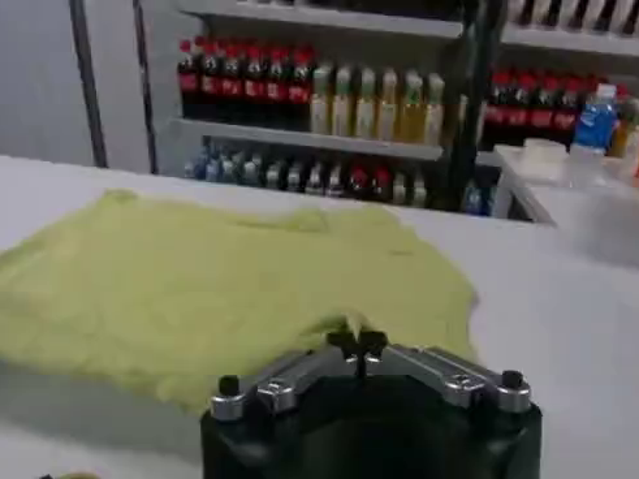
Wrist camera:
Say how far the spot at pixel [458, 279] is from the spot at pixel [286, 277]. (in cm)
19.8 cm
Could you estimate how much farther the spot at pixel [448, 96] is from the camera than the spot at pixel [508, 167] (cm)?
28.7 cm
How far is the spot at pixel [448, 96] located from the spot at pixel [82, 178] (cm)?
101.6 cm
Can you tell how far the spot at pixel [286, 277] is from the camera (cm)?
48.3 cm
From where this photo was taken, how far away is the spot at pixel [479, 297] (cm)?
46.9 cm
